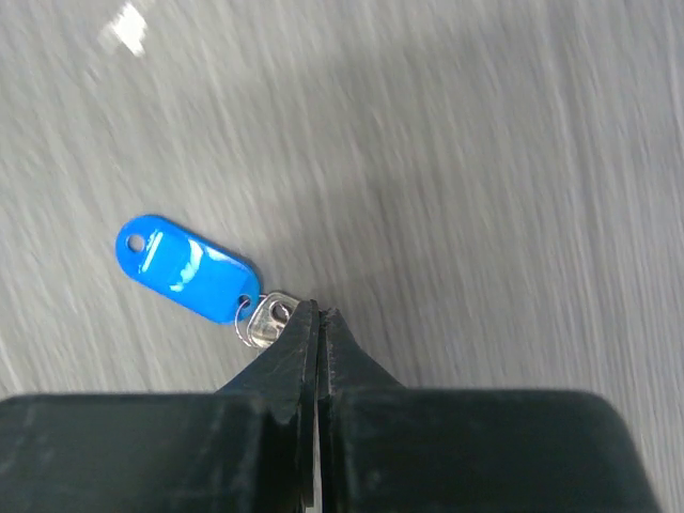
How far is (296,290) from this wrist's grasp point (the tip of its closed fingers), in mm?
12

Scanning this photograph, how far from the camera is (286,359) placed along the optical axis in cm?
9.8

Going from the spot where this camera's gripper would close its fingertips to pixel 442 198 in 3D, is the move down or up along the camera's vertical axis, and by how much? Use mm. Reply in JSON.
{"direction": "up", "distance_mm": 38}

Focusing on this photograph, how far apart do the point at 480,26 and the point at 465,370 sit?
0.109 m

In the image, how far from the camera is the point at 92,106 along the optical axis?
0.458 feet

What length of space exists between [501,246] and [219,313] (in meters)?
0.093

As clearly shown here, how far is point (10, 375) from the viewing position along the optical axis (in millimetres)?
151

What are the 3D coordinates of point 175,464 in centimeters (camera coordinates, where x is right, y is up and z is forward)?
(-1.2, -1.4, 3.1)

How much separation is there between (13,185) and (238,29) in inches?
3.40

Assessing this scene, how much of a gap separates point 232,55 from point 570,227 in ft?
0.392

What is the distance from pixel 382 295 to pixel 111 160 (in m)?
0.096

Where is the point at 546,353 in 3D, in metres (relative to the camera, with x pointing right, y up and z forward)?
(0.069, -0.033, 0.157)

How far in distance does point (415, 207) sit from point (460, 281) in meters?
0.029

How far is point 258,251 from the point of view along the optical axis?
5.84 inches

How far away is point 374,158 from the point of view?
146 mm

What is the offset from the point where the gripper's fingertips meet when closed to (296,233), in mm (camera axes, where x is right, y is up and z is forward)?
(-7, 27, -1)

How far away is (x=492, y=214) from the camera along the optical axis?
0.491 ft

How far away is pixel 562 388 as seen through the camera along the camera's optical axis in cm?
16.4

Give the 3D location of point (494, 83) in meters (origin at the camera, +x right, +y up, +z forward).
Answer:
(0.047, 0.053, 0.144)

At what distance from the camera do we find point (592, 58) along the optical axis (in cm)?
14.4

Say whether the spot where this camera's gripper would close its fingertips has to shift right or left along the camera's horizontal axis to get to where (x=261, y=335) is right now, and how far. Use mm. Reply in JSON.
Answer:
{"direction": "left", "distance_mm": 19}

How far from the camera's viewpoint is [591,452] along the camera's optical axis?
3.3 cm
